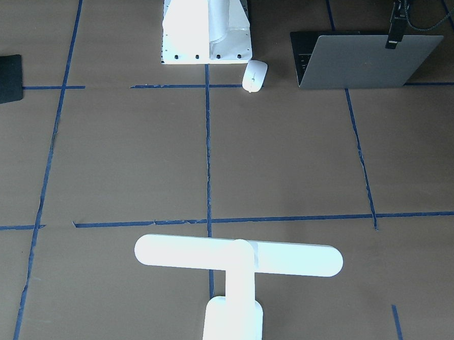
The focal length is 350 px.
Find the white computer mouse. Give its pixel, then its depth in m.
(254, 74), 0.992 m
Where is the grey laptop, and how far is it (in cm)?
(327, 59), 87.5 cm
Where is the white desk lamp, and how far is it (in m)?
(233, 323), 0.423 m
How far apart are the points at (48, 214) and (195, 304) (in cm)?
40.5
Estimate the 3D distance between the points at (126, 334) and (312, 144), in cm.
63.3
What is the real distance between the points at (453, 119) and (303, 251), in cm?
78.6
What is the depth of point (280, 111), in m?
0.973
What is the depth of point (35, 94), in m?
0.966
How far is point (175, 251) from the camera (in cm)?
46.4
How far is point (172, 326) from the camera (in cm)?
74.1
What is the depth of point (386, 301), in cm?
77.8
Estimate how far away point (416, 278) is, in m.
0.804
